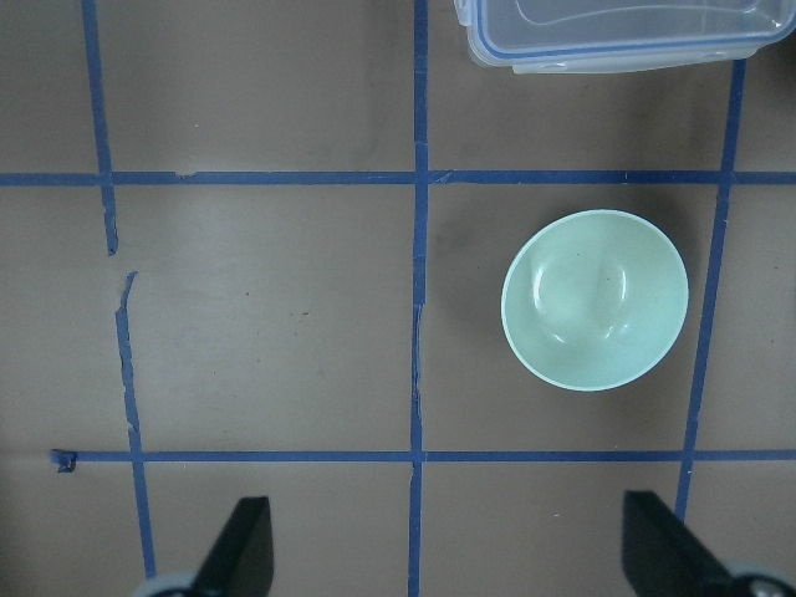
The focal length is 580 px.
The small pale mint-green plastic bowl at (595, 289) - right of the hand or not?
Yes
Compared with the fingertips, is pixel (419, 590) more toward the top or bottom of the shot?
Bottom
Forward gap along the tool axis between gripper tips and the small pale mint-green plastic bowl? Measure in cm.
30.8 centimetres
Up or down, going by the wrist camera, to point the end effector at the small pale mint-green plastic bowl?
Up
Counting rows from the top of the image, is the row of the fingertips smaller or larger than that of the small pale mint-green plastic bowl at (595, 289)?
Larger
